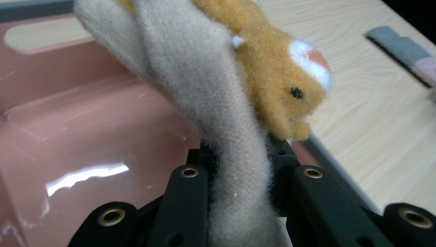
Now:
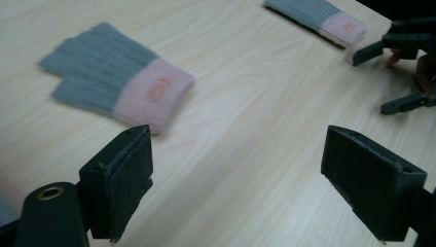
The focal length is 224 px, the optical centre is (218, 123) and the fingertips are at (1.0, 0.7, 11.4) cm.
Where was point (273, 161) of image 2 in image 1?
[372, 153]
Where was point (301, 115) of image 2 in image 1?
[393, 128]
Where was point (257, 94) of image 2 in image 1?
[360, 101]
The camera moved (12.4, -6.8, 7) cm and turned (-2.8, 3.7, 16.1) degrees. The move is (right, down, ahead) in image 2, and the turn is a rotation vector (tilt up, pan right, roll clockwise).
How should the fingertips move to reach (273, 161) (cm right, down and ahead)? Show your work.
Match in image 1: (372, 153)
Lens distortion: small
Corrected for the turn = (372, 153) rotated by (2.8, -3.7, -16.1) degrees = (352, 101)
Parallax in x = 352 - 273 = 79 px
Pixels from centre = 352 - 218 = 134 px
Depth = (focal length * move right - pixels from centre * move ahead) / parallax = (224 * 12.4 - 134 * 7) / 79 = (2777.6 - 938) / 79 = 1839.6 / 79 = 23.3 cm
Right of the camera = (x - centre x) * depth / focal length = (273 - 218) * 23.3 / 224 = 5.7 cm
Down from the camera = (y - centre y) * depth / focal length = (161 - 123) * 23.3 / 224 = 4.0 cm
Offset = (right, down, depth) - fingertips = (5.7, 4.0, 23.3) - (1.0, 0.7, 11.4) = (4.7, 3.3, 11.9) cm
Would the fingertips close on that exact spot? no
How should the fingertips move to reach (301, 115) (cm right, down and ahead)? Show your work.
Match in image 1: (393, 128)
Lens distortion: small
Corrected for the turn = (393, 128) rotated by (2.8, -3.7, -16.1) degrees = (365, 72)
Parallax in x = 365 - 301 = 64 px
Pixels from centre = 365 - 218 = 147 px
Depth = (focal length * move right - pixels from centre * move ahead) / parallax = (224 * 12.4 - 147 * 7) / 64 = (2777.6 - 1029) / 64 = 1748.6 / 64 = 27.3 cm
Right of the camera = (x - centre x) * depth / focal length = (301 - 218) * 27.3 / 224 = 10.1 cm
Down from the camera = (y - centre y) * depth / focal length = (115 - 123) * 27.3 / 224 = -1.0 cm
Offset = (right, down, depth) - fingertips = (10.1, -1.0, 27.3) - (1.0, 0.7, 11.4) = (9.1, -1.7, 15.9) cm
Would the fingertips close on that exact spot? no
